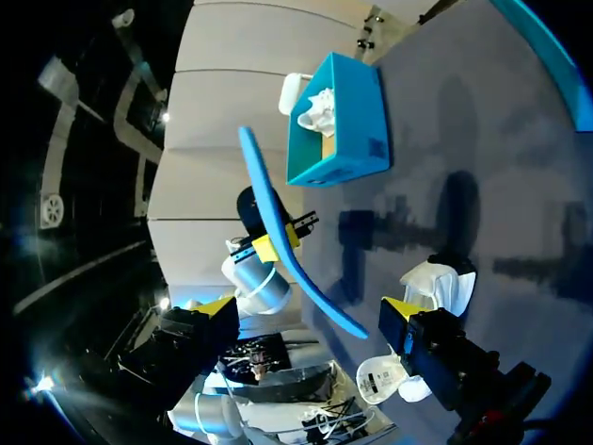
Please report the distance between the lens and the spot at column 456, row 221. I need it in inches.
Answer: 9 inches
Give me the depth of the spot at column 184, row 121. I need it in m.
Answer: 1.50 meters
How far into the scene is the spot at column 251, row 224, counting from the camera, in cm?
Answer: 29 centimeters
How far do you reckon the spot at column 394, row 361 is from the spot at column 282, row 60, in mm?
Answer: 2139 millimeters
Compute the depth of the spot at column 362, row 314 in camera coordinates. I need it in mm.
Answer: 478 millimeters
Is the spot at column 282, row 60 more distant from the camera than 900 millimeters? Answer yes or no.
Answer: Yes
